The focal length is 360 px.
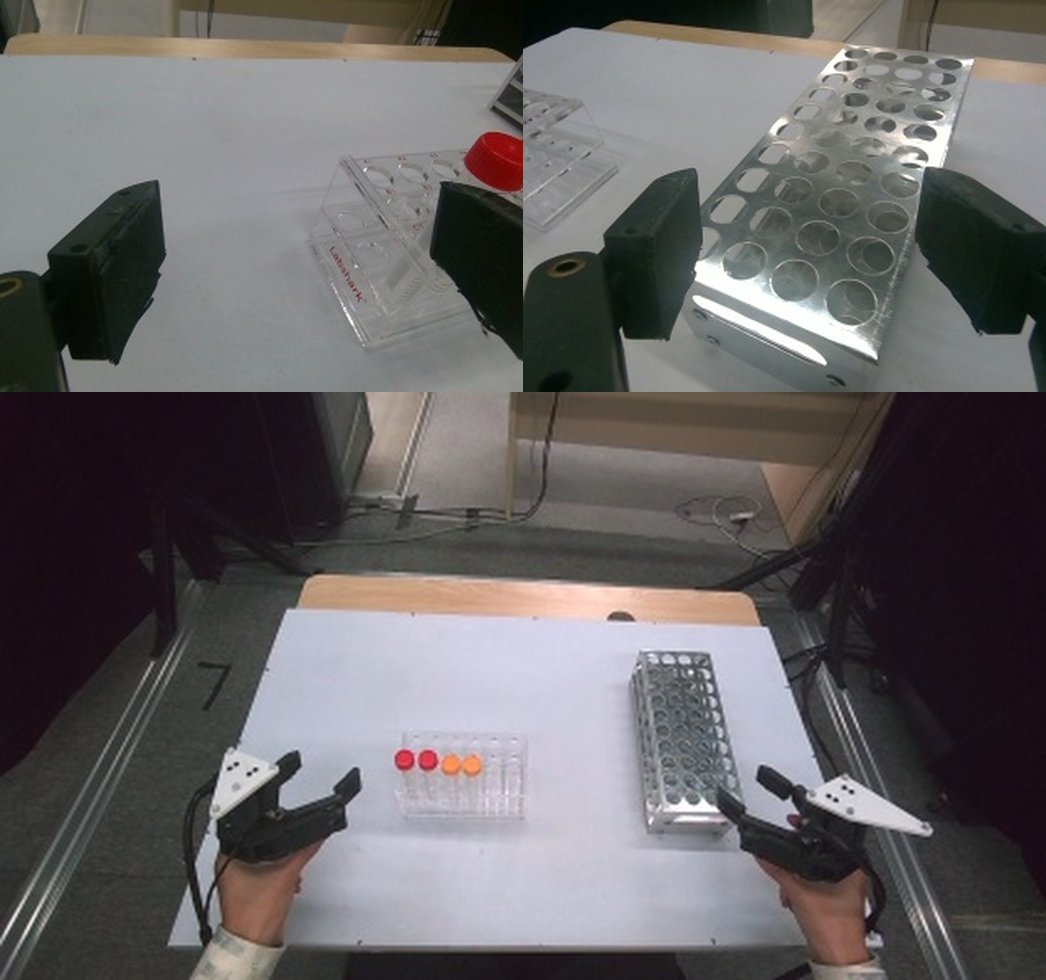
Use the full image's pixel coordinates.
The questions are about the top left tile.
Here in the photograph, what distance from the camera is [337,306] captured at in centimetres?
21.1

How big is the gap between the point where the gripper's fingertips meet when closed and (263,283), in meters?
0.114

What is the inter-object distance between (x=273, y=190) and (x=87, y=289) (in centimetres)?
21.2

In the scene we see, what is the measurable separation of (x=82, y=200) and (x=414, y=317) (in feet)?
0.732

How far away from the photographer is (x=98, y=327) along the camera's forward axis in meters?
0.067

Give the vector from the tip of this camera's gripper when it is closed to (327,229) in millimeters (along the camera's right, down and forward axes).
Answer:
(32, 19, 114)

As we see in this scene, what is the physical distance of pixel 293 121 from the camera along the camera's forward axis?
1.127ft

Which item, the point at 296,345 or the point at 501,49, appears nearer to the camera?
the point at 296,345

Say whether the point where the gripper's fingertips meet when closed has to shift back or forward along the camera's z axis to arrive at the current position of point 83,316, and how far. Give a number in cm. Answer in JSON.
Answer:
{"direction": "back", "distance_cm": 4.5}

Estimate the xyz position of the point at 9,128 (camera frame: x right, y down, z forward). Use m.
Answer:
(-0.194, -0.052, 0.271)

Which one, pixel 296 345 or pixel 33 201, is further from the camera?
pixel 33 201

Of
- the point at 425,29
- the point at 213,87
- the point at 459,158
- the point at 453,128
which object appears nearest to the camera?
the point at 459,158

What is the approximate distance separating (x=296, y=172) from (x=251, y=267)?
10.2 centimetres

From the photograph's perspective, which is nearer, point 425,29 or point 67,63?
point 67,63

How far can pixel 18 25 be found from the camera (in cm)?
133.3

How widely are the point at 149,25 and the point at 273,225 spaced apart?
2.255m

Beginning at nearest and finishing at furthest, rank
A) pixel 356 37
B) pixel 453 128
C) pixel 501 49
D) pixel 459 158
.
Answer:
pixel 459 158
pixel 453 128
pixel 501 49
pixel 356 37

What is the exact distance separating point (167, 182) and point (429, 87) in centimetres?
36.8

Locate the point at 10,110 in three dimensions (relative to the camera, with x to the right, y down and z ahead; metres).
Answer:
(-0.203, -0.070, 0.285)

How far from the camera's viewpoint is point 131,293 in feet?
0.254

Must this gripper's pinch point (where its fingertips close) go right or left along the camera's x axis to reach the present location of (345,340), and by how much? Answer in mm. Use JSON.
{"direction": "right", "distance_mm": 37}

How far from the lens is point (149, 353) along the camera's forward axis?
175mm

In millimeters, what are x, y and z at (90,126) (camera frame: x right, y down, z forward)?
(-139, -57, 288)

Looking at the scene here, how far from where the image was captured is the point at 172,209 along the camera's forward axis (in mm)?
242

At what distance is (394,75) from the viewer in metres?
0.461

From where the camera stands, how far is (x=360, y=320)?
201mm
